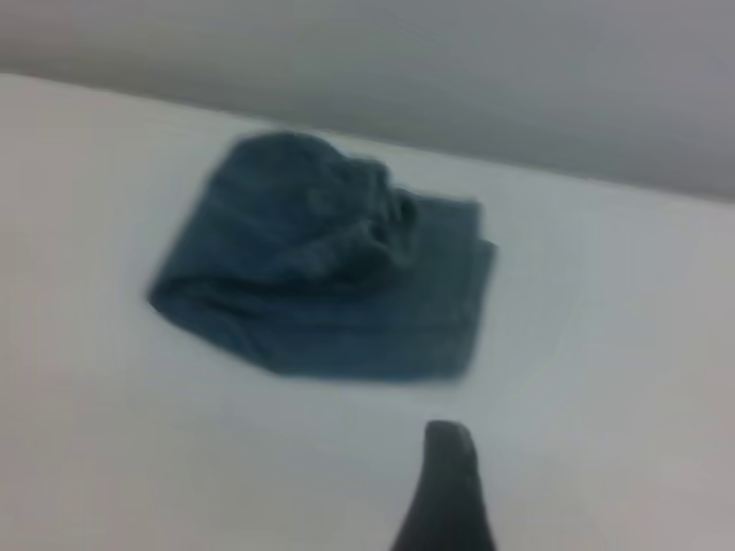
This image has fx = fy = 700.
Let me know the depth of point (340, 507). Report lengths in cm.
It's 51.2 cm away.
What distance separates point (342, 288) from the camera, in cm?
62.9 cm or so.
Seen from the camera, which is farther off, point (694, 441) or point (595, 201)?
Point (595, 201) is more distant.
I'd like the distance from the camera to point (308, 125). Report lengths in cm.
Roughly 94.7 cm.
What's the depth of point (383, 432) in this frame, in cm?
Close to 55.7 cm.
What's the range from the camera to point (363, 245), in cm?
It's roughly 59.5 cm from the lens.
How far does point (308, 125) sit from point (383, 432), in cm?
I'd say 52.0 cm.
